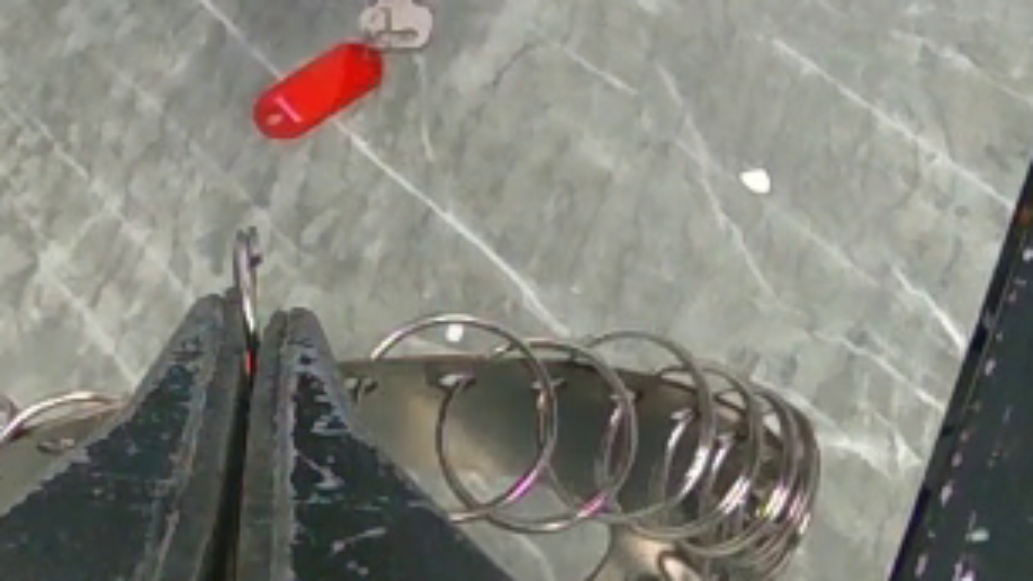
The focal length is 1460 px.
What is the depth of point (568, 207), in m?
0.46
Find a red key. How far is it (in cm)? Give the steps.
Location: (342, 76)
Opposite edges: (262, 127), (379, 52)
Apparent span = √((379 − 262)² + (127 − 52)²) = 139 px
Physical span ≈ 4.8 cm
Depth = focal length × physical span ÷ apparent span = 1460 × 4.8 ÷ 139 = 50.4 cm
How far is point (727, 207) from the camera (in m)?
0.45
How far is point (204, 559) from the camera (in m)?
0.09
